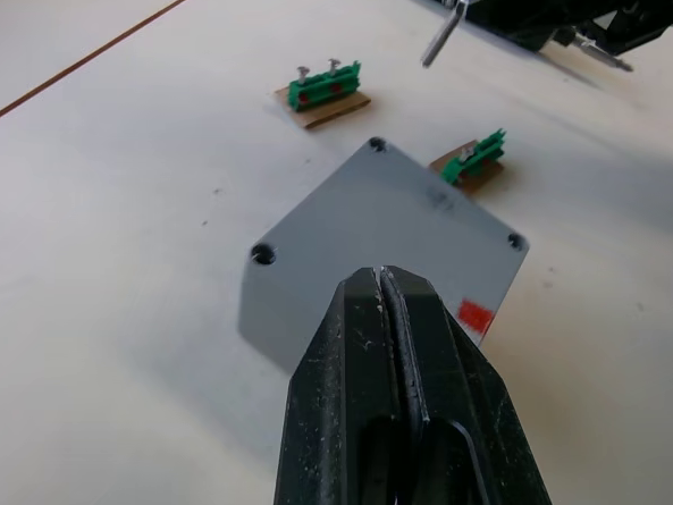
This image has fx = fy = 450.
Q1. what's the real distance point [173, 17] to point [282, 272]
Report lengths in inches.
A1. 8.5 inches

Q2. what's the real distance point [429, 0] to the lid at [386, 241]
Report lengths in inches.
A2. 11.7 inches

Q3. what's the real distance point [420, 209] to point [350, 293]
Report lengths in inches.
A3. 3.6 inches

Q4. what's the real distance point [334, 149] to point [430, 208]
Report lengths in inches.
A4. 3.8 inches

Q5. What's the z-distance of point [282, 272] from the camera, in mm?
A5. 130 millimeters

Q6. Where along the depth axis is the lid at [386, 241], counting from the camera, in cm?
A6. 14.4 centimeters

